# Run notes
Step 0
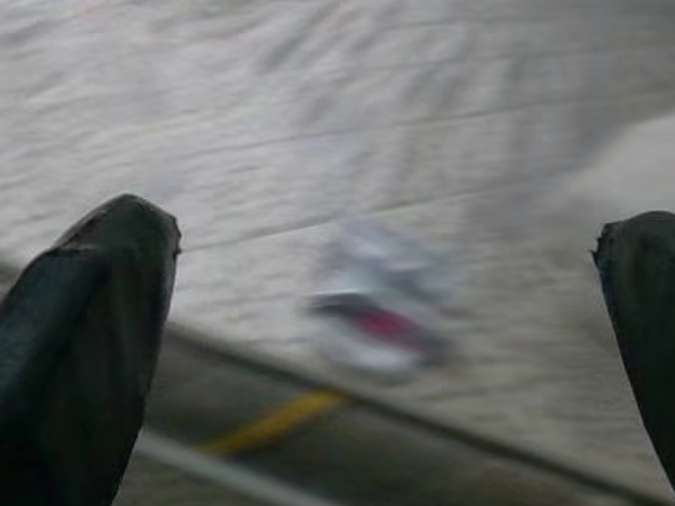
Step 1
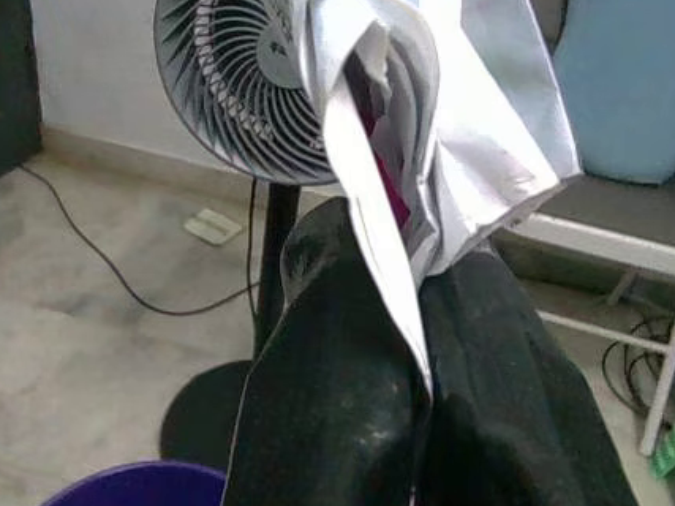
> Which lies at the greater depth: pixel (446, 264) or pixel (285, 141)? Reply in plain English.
pixel (285, 141)
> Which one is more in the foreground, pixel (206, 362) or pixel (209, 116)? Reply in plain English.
Going with pixel (209, 116).
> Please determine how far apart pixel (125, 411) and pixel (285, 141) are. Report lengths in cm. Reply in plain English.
~59.4 cm
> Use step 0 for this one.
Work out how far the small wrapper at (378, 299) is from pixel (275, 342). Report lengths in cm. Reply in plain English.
Approximately 6.9 cm.
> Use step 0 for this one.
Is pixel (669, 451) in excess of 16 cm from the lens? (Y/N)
N.
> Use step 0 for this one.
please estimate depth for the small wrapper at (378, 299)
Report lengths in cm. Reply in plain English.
Approximately 38.6 cm.
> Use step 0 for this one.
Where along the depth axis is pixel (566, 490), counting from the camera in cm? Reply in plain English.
It's about 33.2 cm away.
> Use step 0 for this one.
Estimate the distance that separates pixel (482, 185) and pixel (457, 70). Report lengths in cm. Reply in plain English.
Best guess: 20.8 cm.
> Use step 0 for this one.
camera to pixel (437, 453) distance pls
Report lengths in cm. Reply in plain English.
34.1 cm from the camera.
